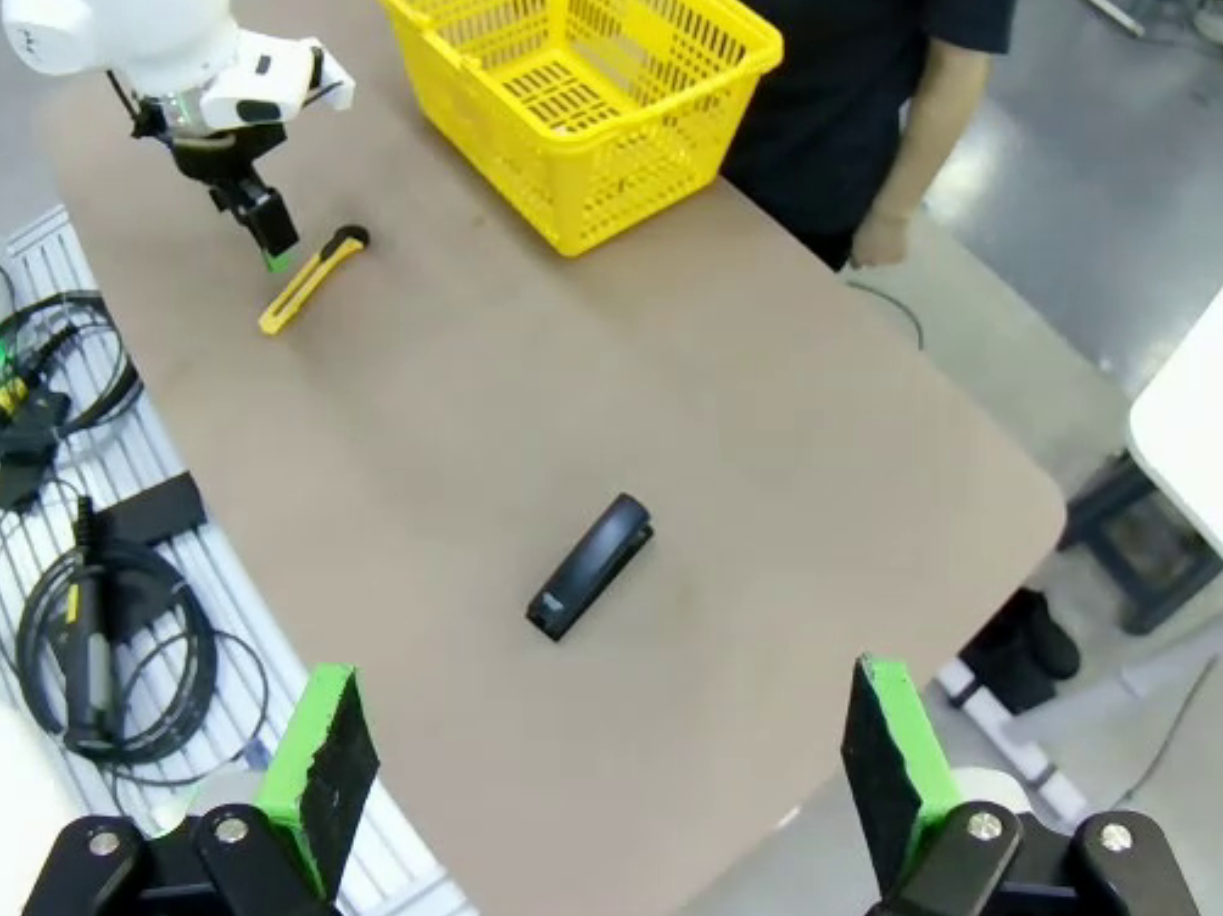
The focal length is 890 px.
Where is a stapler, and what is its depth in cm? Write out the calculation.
Pixel: (588, 563)
Edges: (538, 626), (642, 507)
Size in the image = √((642 - 538)² + (626 - 507)²) = 158 px
Physical size ≈ 11.5 cm
Distance = focal length · physical size / size in the image = 890 · 11.5 / 158 = 64.8 cm
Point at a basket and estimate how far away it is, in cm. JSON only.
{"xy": [646, 174], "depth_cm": 77.4}
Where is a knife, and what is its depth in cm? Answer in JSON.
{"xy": [308, 281], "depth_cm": 80.1}
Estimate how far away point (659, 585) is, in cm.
67.4
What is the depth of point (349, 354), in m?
0.773
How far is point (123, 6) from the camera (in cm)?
45.8
